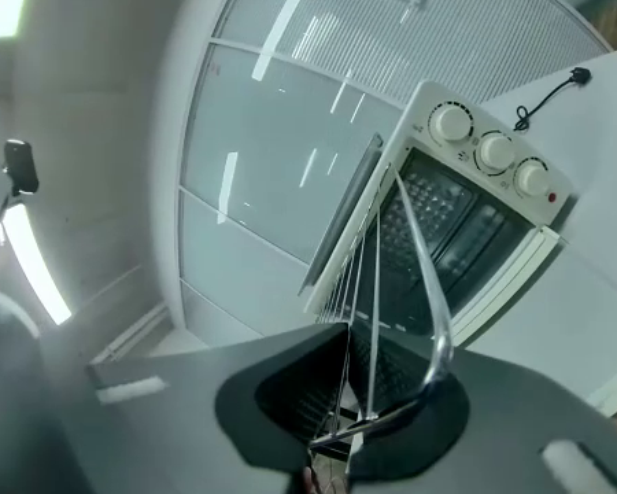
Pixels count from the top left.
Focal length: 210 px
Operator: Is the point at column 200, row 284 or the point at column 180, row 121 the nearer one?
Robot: It looks like the point at column 180, row 121 is nearer.
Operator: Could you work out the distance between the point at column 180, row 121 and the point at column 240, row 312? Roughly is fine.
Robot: Around 1.7 meters.
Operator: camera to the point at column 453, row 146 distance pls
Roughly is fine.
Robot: Looks like 0.2 meters.
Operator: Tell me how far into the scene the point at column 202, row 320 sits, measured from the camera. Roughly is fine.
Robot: Estimated at 2.5 meters.
